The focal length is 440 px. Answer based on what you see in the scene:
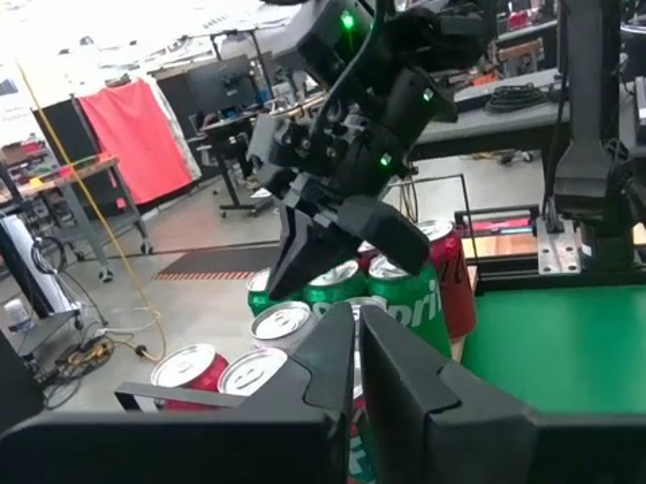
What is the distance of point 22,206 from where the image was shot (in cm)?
281.8

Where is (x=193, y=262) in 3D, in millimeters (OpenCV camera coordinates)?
(-1082, 175, 3613)

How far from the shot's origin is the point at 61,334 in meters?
3.026

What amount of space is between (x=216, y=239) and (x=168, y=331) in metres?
1.418

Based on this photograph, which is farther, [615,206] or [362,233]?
[615,206]

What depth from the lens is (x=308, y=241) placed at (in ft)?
1.074

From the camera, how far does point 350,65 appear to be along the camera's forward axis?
29.5 cm

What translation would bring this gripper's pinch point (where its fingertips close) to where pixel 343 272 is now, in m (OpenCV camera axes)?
(0.011, 0.009, 0.310)

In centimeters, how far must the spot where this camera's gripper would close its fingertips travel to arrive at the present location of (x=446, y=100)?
27.8

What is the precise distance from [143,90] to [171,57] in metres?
0.550

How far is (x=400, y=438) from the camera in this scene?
0.229 feet

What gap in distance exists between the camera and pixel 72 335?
2.967 metres

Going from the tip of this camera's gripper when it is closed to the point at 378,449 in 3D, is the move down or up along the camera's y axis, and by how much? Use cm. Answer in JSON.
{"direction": "down", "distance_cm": 2.0}

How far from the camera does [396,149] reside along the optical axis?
0.328 metres

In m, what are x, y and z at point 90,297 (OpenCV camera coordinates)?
(-1.896, 0.457, 3.505)

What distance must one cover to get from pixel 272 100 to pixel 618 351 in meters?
4.312

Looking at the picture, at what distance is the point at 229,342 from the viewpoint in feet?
7.653

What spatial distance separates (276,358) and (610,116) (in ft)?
1.464

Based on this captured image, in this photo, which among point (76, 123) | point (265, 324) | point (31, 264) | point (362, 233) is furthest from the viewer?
point (76, 123)

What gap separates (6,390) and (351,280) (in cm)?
237.7

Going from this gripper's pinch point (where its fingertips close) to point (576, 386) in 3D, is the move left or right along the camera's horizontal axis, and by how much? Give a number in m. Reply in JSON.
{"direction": "right", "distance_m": 0.240}

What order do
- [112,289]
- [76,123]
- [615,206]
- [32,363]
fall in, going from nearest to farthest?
[615,206]
[32,363]
[112,289]
[76,123]

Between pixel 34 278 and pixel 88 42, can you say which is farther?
pixel 88 42

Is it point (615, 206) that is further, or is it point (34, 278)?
point (34, 278)

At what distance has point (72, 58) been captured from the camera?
4.901m

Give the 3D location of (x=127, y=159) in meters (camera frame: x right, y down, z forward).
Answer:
(-2.291, -0.967, 5.050)

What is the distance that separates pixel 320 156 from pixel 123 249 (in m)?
4.622
